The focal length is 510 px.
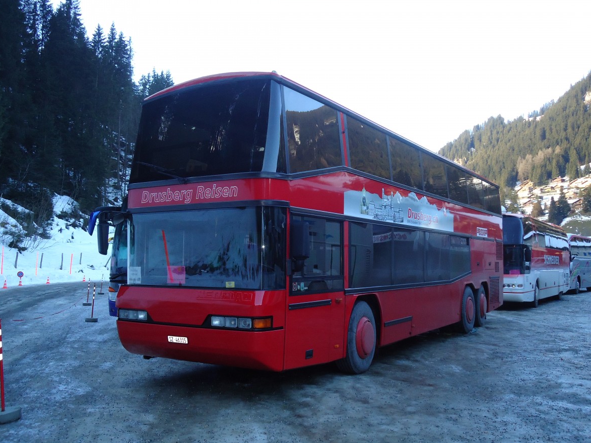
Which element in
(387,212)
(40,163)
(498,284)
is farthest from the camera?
(40,163)

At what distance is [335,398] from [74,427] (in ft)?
9.94

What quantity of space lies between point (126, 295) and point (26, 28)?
55628 mm

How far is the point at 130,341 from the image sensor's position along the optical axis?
22.2 ft

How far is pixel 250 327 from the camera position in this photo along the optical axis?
5886 mm

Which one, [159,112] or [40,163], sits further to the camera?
[40,163]

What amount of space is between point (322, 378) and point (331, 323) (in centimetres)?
98

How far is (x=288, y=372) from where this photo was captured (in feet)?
26.5

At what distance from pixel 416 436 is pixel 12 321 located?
1159 centimetres

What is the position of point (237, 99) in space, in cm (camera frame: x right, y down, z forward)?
(-76, -159, 667)

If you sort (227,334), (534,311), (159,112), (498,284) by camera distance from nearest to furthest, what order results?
(227,334) → (159,112) → (498,284) → (534,311)

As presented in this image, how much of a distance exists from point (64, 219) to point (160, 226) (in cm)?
4508

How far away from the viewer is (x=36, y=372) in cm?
768

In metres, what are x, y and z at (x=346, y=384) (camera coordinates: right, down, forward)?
(0.72, 2.30, 7.20)

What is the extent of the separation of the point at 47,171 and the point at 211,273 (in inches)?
1756

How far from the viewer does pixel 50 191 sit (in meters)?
45.6

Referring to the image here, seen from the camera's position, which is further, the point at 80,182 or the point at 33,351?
the point at 80,182

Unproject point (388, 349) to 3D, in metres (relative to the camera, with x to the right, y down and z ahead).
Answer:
(1.92, 2.65, 10.55)

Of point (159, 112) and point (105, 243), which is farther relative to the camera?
point (105, 243)

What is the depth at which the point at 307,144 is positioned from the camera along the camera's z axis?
278 inches

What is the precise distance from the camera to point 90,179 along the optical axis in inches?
2066

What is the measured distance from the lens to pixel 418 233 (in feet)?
33.9

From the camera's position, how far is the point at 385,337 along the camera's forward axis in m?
8.66
